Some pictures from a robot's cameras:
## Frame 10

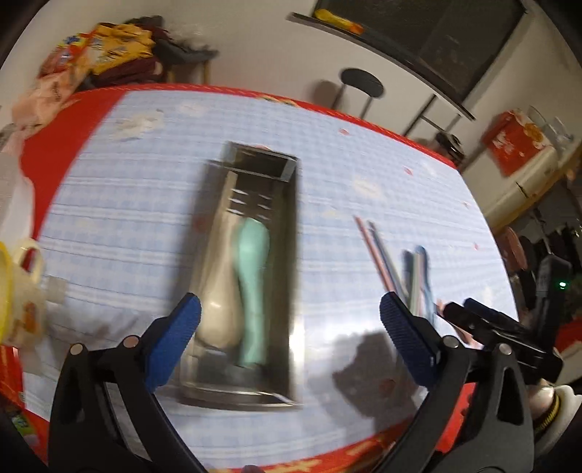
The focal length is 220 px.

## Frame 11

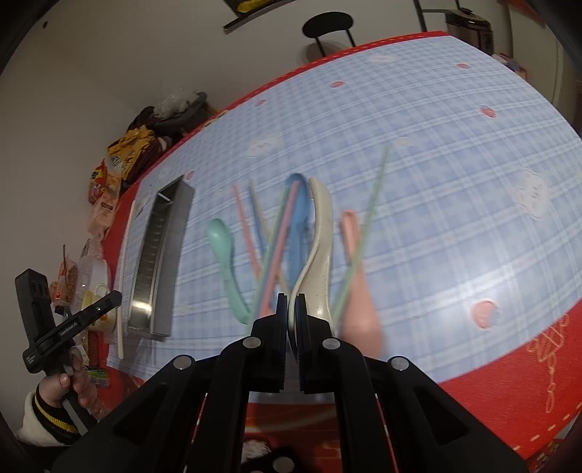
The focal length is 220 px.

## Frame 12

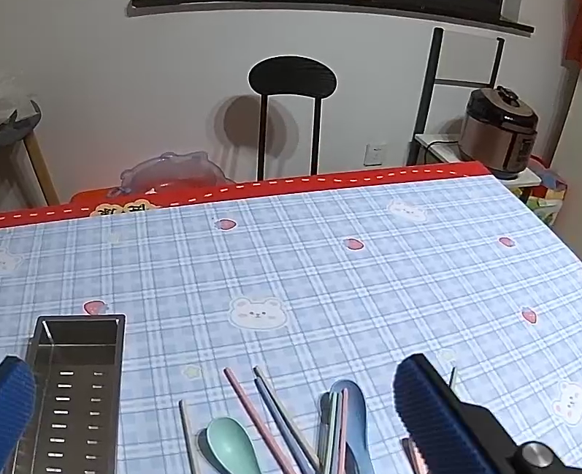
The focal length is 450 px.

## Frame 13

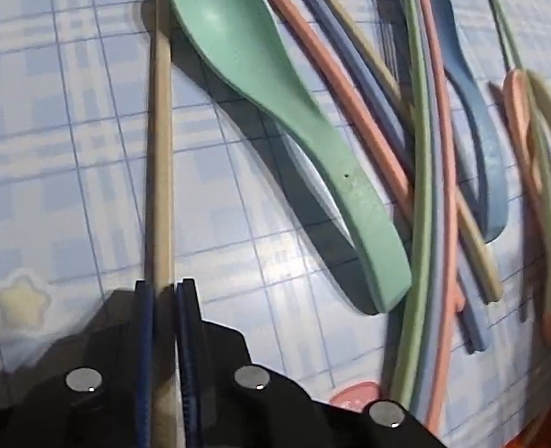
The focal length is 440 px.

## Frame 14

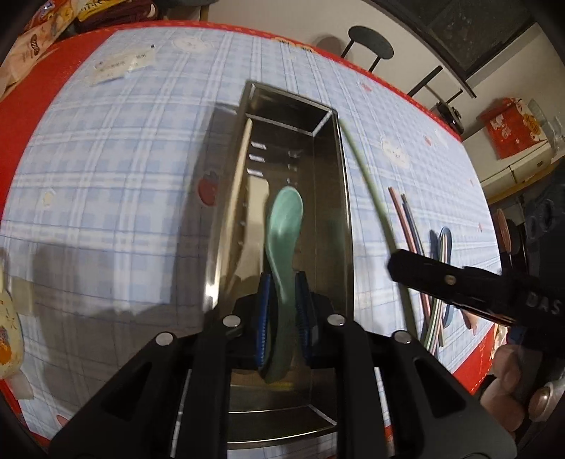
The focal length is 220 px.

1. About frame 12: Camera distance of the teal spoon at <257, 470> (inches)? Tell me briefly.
Looks like 13.8 in.
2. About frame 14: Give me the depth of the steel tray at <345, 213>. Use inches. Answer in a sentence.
I'd say 6.2 in.
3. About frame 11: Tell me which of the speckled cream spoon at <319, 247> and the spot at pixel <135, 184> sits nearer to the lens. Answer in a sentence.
It's the speckled cream spoon at <319, 247>.
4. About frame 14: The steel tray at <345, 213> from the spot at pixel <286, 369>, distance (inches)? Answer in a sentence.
That's roughly 4.7 in.
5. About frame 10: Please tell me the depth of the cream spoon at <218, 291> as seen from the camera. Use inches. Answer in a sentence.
It's about 7.5 in away.
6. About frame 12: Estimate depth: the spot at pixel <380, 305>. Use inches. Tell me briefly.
Looks like 21.2 in.
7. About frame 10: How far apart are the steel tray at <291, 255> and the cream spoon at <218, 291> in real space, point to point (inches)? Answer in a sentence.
My estimate is 3.1 in.
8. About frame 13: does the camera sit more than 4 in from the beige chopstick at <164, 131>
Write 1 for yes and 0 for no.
1
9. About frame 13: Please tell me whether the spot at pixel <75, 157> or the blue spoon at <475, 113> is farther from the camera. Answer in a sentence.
The blue spoon at <475, 113> is further away.
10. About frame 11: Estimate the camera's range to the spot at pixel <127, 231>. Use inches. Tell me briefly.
20.4 in, roughly.
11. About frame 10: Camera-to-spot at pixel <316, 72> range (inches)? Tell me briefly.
39.1 in from the camera.
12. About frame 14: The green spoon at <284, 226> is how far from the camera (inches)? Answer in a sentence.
It's roughly 5.8 in from the lens.
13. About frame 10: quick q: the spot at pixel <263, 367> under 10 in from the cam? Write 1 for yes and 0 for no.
1
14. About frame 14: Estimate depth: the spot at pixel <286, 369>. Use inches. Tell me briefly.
Roughly 5.0 in.
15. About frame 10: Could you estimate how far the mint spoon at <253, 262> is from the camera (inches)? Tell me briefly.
About 8.3 in.
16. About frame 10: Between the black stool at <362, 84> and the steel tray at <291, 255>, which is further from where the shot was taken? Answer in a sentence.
The black stool, it's more distant.
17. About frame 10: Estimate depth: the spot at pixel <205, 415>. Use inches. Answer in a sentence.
The camera is 5.6 in from the spot at pixel <205, 415>.
